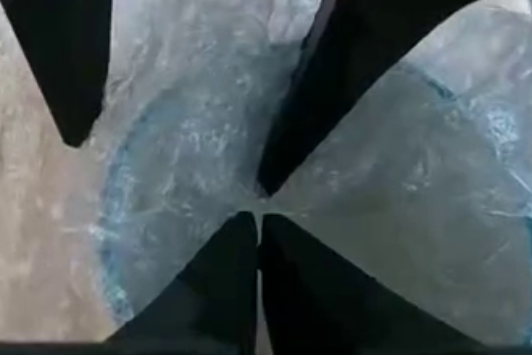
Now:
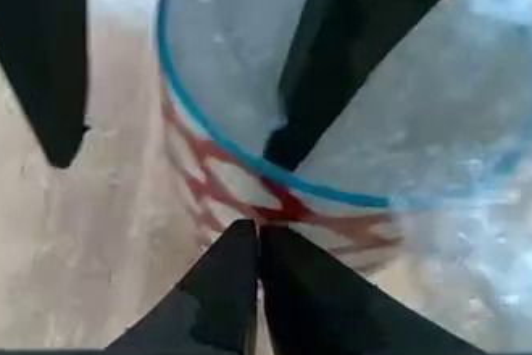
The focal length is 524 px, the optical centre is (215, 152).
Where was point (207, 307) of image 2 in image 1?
on the gripper
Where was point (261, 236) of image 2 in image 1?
on the gripper
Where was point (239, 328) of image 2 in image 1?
on the gripper
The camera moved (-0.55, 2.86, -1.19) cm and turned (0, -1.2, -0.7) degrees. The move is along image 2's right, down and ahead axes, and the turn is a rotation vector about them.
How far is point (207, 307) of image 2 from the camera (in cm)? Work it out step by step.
Match in image 1: it moves with the camera, so can't triangulate
Depth by eye: about 6.7 cm
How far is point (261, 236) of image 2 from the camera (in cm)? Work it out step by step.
Match in image 1: it moves with the camera, so can't triangulate
Depth by eye: about 9.8 cm
